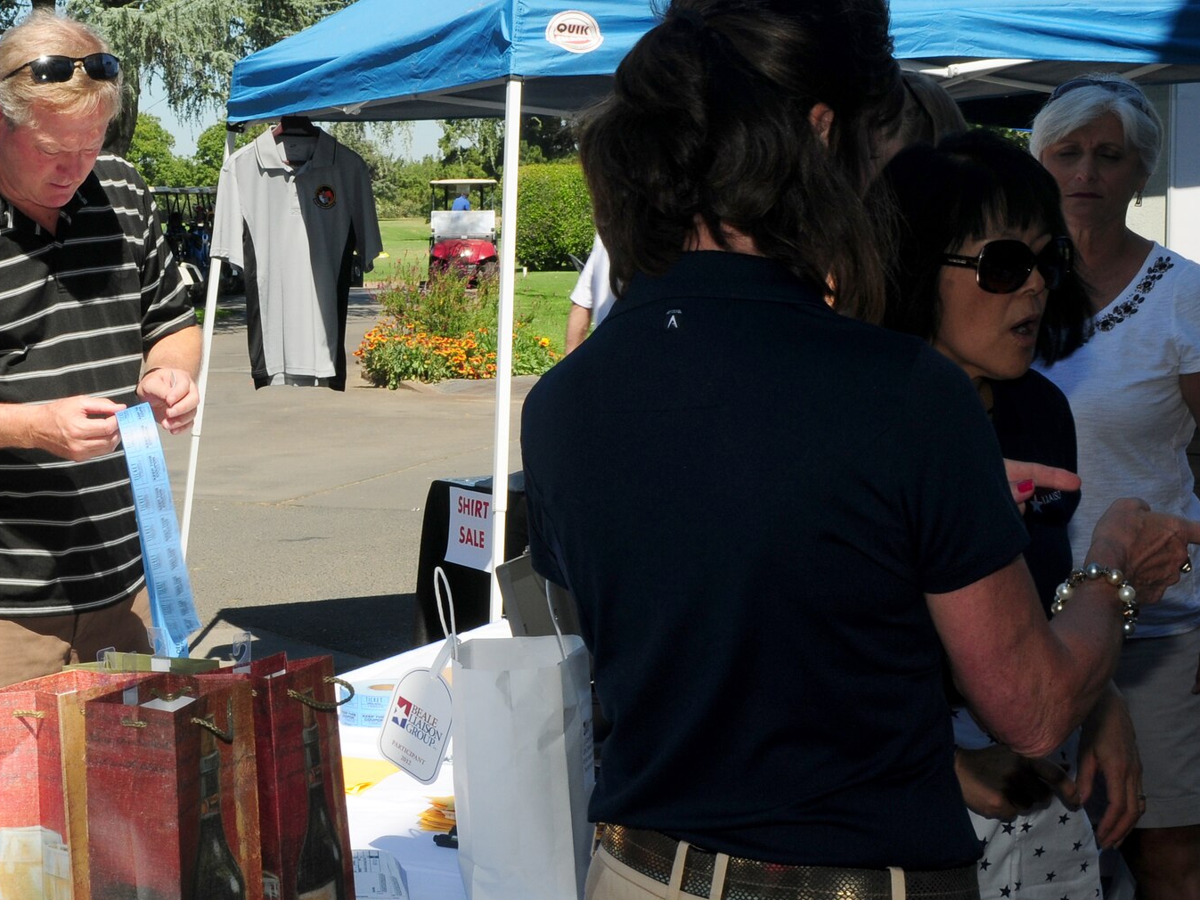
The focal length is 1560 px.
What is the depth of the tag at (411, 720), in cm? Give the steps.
Endpoints: (438, 674), (408, 774)
True size ≈ 15.0 cm
Size in pixels = sqrt((438 - 408)^2 + (774 - 674)^2) = 104 px
Distance from the camera = focal length * true size / size in pixels = 1560 * 15.0 / 104 = 225.0 cm
